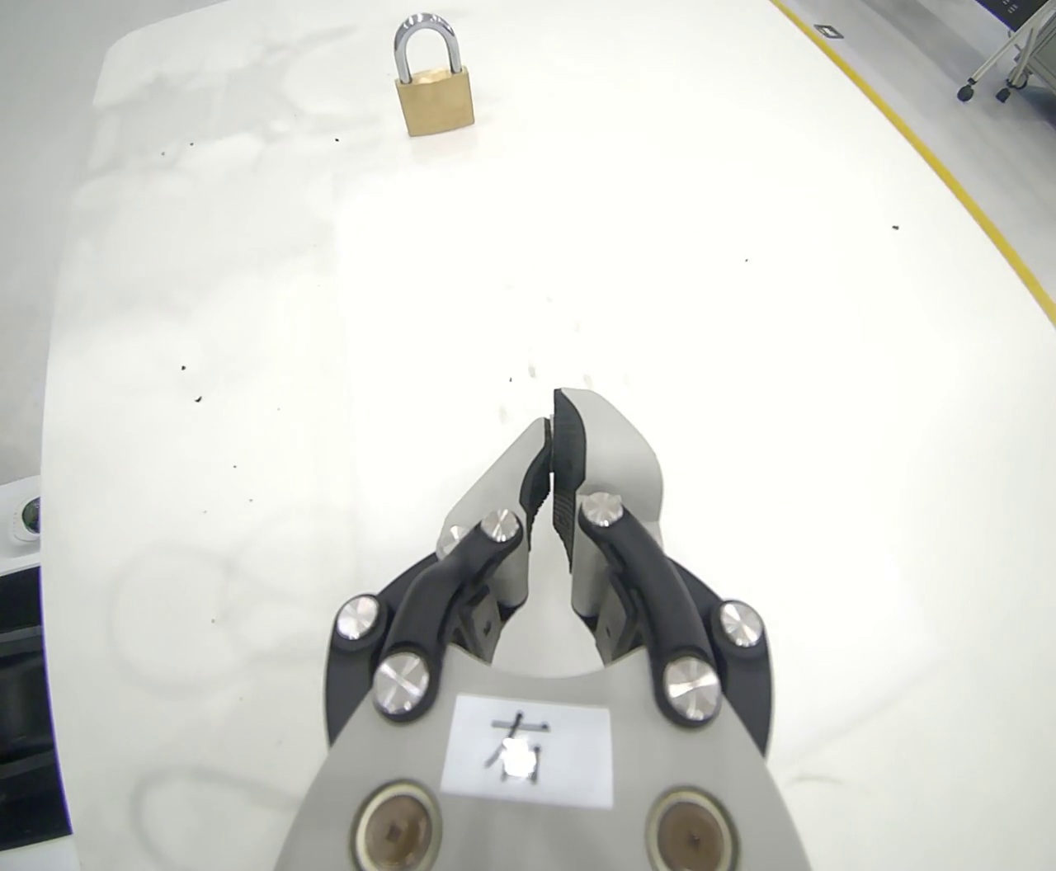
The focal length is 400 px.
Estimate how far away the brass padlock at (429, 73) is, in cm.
24.2
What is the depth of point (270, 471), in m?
0.180
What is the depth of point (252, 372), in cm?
19.7
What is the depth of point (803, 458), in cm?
18.7
